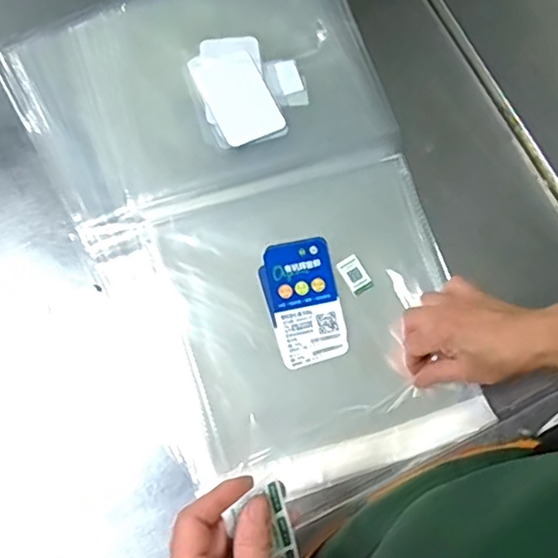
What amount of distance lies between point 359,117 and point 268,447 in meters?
0.325

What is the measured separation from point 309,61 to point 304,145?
9.6 centimetres

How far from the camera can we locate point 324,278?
1.736ft

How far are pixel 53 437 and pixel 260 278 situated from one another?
0.229 metres

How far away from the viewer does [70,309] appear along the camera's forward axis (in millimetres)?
522

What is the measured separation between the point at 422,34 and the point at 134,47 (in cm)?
30.7

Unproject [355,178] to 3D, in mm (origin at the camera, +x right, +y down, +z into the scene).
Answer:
(74, -98, 549)

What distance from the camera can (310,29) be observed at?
59.7cm

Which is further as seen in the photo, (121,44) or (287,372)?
(121,44)

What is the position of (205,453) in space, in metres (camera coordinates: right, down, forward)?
(-0.062, 0.148, 0.482)

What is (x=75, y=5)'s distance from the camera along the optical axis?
0.615 metres

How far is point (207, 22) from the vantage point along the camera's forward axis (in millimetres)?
600

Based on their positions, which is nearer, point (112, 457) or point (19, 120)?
point (112, 457)

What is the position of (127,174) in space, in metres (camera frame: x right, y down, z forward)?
(-0.145, -0.101, 0.545)

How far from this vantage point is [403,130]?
0.559m

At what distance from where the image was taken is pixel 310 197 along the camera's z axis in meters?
0.544

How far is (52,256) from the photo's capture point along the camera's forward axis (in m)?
0.533

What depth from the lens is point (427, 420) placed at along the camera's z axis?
1.629 feet

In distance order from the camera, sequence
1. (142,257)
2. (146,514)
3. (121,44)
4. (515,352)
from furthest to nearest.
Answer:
(121,44) → (142,257) → (146,514) → (515,352)

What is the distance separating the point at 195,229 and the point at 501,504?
0.358 meters

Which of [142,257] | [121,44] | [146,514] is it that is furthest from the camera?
[121,44]

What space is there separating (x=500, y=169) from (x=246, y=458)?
377 millimetres
